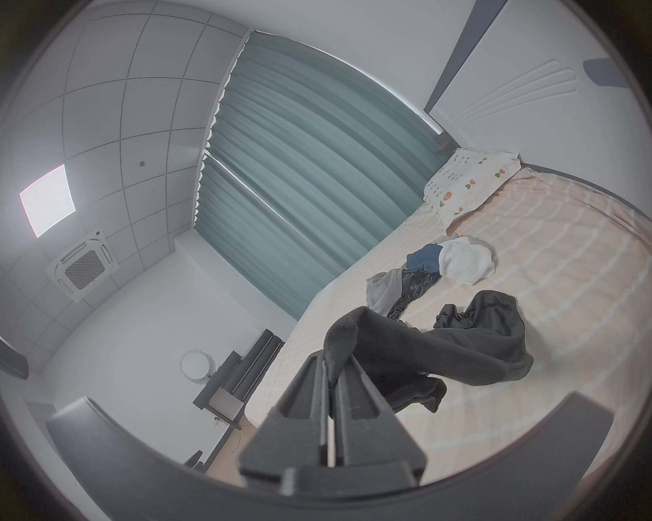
Let me know how far beyond pixel x=309, y=126 pixel x=289, y=164 sits along the viewing direction.
about 28 centimeters

Okay, pixel x=288, y=326 versus pixel x=203, y=154: which one's closer to the camera?
pixel x=203, y=154

distance from camera to pixel x=472, y=152?
about 66 centimeters

Is pixel x=352, y=212 more in the foreground than pixel x=248, y=230? (Y/N)
Y

Please estimate how far pixel x=472, y=152 lies from pixel x=288, y=326.
about 334 centimeters

Find the distance between pixel x=203, y=154 and pixel x=289, y=164.
about 148 centimeters

